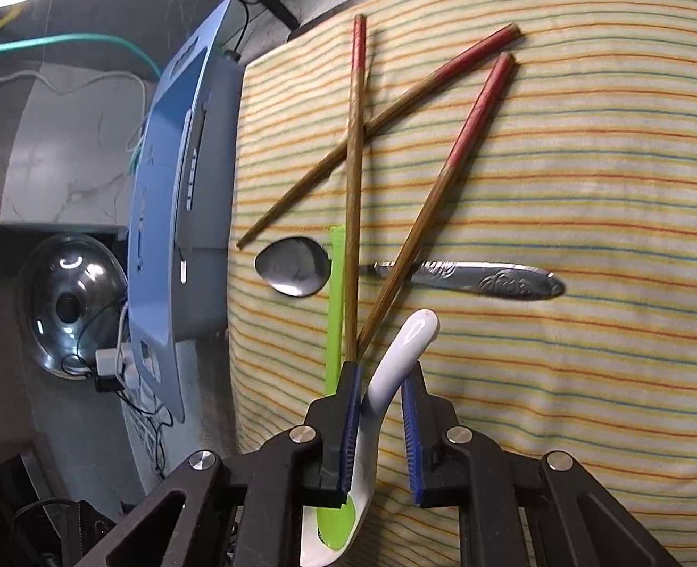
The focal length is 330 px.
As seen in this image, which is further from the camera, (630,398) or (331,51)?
(331,51)

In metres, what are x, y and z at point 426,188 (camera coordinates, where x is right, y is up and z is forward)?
(0.034, 0.041, 0.137)

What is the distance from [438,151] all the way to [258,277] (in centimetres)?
13.9

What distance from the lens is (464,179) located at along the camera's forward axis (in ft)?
0.410

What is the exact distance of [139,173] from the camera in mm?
320

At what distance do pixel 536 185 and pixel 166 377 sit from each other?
11.16 inches

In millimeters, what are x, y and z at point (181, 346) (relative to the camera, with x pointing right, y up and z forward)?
(-221, -81, 389)

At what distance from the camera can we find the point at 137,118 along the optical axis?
1.545ft

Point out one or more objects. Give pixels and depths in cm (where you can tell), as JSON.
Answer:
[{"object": "white handle", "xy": [403, 358], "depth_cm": 10.8}, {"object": "metal spoon", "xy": [293, 267], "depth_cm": 18.9}, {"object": "green spoon", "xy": [335, 310], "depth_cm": 16.0}, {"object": "glass pot lid", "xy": [73, 307]}]

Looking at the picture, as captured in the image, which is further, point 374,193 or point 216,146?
point 216,146

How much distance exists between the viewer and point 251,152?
22.6 centimetres

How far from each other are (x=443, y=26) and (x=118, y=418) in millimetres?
974

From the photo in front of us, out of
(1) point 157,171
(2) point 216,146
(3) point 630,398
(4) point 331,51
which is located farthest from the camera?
(1) point 157,171

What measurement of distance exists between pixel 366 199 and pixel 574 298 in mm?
105

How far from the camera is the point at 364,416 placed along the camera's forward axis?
11.4 cm

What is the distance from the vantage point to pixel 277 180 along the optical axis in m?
0.205

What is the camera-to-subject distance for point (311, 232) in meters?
0.183

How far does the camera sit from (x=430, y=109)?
0.134m
